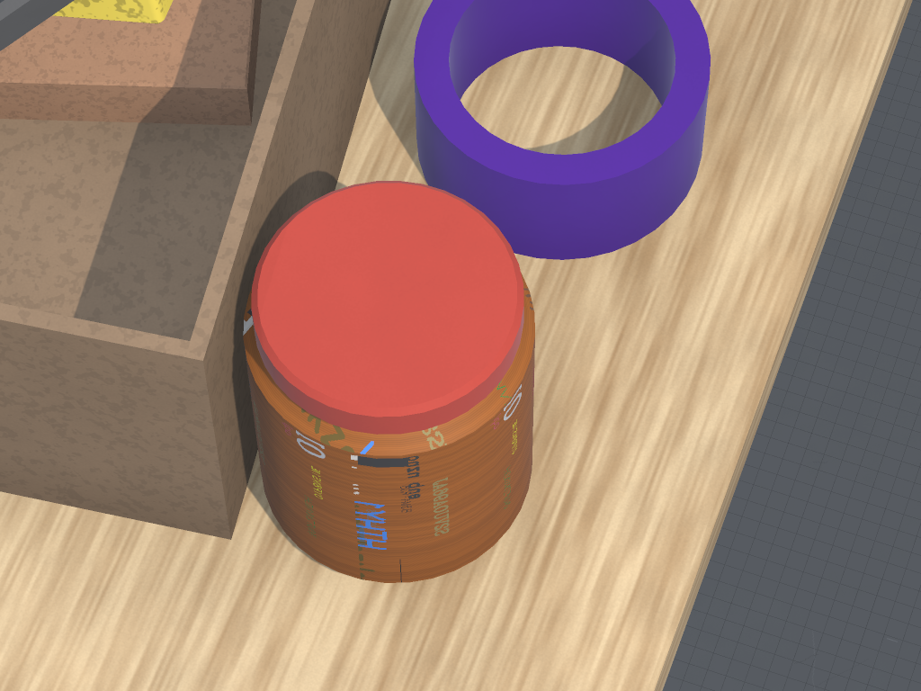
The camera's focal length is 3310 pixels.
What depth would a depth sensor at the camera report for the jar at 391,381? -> From the lens, the jar at 391,381 is about 0.973 m away.
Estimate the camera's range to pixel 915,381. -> In this image, the depth of pixel 915,381 is roughly 2.061 m.
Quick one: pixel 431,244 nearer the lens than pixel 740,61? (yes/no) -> Yes
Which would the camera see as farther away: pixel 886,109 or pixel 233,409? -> Comparing pixel 233,409 and pixel 886,109, the more distant object is pixel 886,109.
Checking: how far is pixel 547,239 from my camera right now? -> In camera coordinates, pixel 547,239 has a depth of 1.115 m.
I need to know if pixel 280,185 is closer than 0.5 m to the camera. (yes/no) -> No
